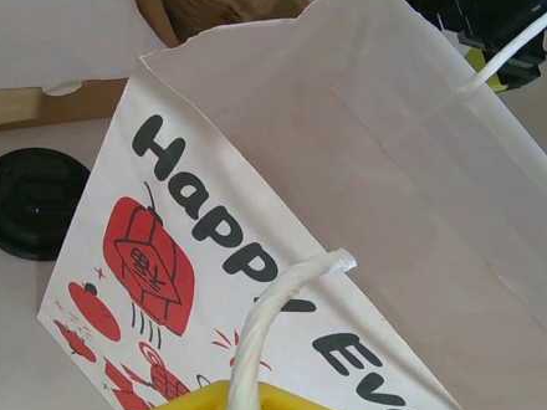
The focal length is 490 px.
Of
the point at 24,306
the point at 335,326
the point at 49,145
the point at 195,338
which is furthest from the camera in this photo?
the point at 49,145

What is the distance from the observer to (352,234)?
0.27 meters

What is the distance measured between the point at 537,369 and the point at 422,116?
0.435ft

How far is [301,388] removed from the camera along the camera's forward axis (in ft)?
0.51

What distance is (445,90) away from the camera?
0.20 meters

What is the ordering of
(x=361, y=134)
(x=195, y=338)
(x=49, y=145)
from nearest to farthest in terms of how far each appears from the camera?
(x=195, y=338), (x=361, y=134), (x=49, y=145)

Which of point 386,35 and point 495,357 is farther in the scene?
point 495,357

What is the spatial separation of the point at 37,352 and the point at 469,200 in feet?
0.90

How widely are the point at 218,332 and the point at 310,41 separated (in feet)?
0.39

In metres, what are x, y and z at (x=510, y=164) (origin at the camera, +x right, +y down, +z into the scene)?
(0.092, -0.016, 0.200)

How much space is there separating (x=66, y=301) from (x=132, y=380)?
5.8 cm

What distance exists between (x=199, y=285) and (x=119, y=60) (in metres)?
0.30

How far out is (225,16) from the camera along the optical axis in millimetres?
442

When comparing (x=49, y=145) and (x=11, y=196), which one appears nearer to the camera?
(x=11, y=196)

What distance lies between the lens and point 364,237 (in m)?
0.26

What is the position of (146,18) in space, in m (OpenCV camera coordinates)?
(-0.115, -0.168, 0.437)

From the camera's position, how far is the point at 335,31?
199mm

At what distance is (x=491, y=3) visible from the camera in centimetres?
39.9

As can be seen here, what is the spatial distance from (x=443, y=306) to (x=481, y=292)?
0.02 meters

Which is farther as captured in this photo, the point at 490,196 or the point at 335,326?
the point at 490,196

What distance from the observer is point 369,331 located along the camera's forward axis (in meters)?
0.12

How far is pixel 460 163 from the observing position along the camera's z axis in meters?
0.21

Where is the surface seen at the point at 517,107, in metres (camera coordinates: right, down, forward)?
(0.329, -0.131, 0.694)
